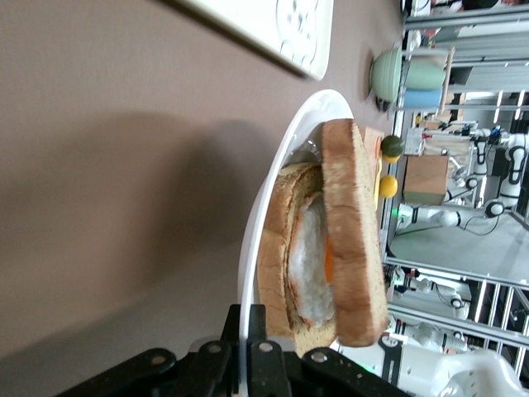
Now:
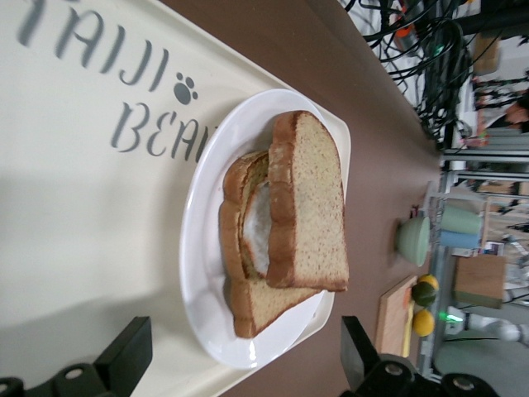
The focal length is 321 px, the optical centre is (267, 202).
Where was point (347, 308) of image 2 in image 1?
hidden
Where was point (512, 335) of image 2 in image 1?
[452, 221]
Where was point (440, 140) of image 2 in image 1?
[402, 5]
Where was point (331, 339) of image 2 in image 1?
hidden
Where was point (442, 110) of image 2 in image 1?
out of view
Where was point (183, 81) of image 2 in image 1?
out of view
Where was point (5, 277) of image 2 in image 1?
out of view
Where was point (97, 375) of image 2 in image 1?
on the gripper
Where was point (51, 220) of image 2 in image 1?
out of view
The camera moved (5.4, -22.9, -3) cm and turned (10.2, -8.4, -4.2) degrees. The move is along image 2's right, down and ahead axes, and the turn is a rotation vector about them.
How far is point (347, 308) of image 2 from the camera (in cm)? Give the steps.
Match in image 1: hidden, so can't triangulate
Depth ~ 52.0 cm
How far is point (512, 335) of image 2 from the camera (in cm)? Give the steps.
Match in image 1: (452, 221)
Lens distortion: small
Without the rotation = (452, 221) rotated by (-10.2, 8.4, 4.2) degrees = (524, 302)
Parallax in y = 302 - 335 = -33 px
Pixels from centre = 302 - 202 = 100 px
Depth = (focal length * move down - pixels from centre * move ahead) / parallax = (321 * (-22.9) - 100 * (-3)) / (-33) = (-7350.9 - (-300)) / (-33) = -7050.9 / (-33) = 213.7 cm
